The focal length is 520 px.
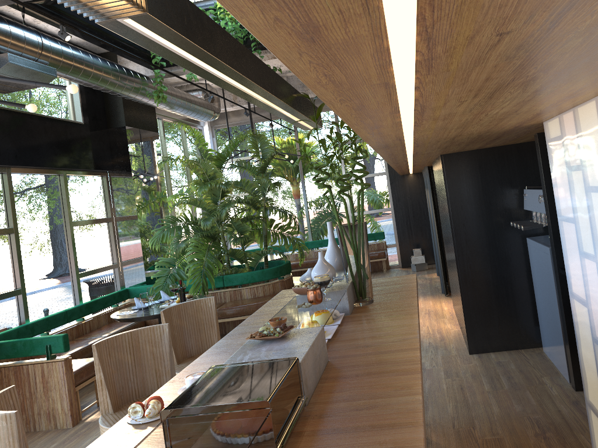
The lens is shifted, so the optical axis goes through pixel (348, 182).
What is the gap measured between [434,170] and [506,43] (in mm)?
5926

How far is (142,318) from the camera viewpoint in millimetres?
5699

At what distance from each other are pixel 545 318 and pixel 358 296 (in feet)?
7.56

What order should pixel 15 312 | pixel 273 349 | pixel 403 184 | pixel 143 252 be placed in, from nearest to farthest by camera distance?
1. pixel 273 349
2. pixel 15 312
3. pixel 143 252
4. pixel 403 184

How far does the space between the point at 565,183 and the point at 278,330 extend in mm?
1788

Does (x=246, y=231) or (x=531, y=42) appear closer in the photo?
(x=531, y=42)

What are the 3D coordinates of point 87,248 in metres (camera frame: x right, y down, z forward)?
(-3.65, 0.92, 7.26)

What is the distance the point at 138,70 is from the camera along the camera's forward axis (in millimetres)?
7873

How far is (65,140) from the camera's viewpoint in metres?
6.90

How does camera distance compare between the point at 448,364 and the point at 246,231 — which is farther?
the point at 246,231

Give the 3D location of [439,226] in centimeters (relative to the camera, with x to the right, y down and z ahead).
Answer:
(147, 70, 840)

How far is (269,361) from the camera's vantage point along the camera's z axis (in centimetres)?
179

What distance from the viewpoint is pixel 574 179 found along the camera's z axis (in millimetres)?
2741

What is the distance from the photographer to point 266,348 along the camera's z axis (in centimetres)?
204

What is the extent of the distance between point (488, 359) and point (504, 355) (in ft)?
0.57

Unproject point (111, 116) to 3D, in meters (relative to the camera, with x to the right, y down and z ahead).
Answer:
(-3.62, -1.01, 7.91)

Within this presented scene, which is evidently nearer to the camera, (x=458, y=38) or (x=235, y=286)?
(x=458, y=38)

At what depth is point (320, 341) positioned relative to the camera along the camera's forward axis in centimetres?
215

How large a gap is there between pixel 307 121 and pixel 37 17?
3657 mm

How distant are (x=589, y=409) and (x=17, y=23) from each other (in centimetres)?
576

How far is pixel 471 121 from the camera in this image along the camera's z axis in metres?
2.53

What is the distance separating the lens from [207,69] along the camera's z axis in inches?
79.1

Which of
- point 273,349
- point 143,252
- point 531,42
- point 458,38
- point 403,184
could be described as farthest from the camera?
point 403,184
